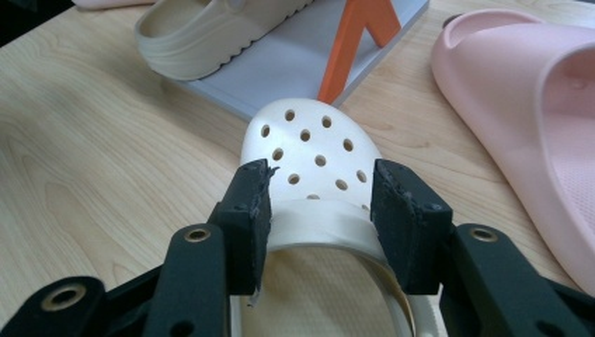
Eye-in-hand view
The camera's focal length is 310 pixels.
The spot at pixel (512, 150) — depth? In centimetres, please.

20.6 cm.

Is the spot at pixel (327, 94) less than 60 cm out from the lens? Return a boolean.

True

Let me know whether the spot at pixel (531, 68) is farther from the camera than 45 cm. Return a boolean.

False

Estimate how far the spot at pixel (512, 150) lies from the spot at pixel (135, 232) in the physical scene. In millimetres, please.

285 mm.

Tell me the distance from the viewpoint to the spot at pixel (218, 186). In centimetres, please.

25.5 cm.

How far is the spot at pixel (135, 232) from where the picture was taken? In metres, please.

0.243 m.

